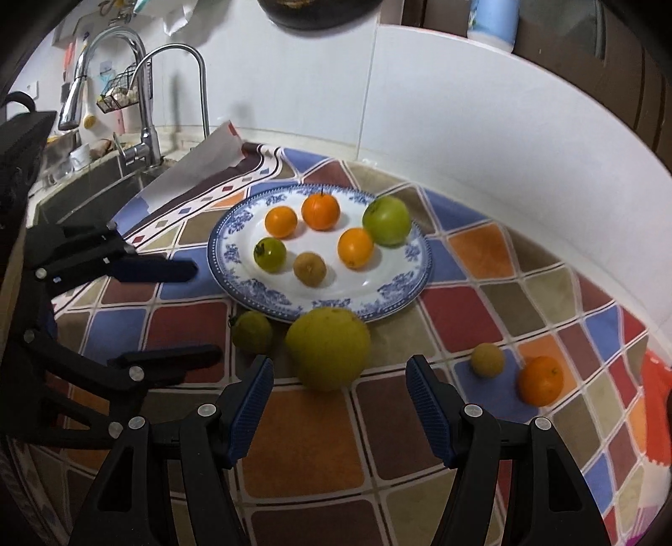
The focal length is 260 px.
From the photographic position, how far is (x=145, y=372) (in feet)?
0.285

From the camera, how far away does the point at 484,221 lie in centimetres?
25.9

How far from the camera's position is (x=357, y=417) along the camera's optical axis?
5.74 inches

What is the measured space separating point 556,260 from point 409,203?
0.655ft

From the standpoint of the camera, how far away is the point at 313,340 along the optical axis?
0.134 m

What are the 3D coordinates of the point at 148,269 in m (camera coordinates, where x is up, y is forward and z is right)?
(0.011, 0.120, -0.111)

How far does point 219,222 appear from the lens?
0.802 feet

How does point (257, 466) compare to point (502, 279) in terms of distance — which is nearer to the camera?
point (257, 466)

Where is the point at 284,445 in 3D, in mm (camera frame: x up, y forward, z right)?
(-91, 129, -32)

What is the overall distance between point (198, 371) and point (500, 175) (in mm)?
356

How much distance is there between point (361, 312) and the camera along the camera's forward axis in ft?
0.613

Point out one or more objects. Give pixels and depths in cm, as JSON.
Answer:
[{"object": "checkered mat", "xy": [303, 441], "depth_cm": 13.2}, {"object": "large yellow-green pear", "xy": [329, 347], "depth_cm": 13.2}, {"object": "green apple", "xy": [387, 221], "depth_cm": 23.5}, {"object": "small green fruit", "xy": [252, 331], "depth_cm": 15.6}, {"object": "small brown fruit", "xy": [487, 360], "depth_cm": 16.0}, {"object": "orange", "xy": [540, 380], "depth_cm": 14.1}]

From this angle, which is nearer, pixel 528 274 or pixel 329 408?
pixel 329 408

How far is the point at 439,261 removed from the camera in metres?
0.259

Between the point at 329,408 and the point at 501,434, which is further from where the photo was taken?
the point at 329,408

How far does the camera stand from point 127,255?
0.113 m

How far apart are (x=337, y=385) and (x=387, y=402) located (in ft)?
0.137

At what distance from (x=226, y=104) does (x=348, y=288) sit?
1.451 feet
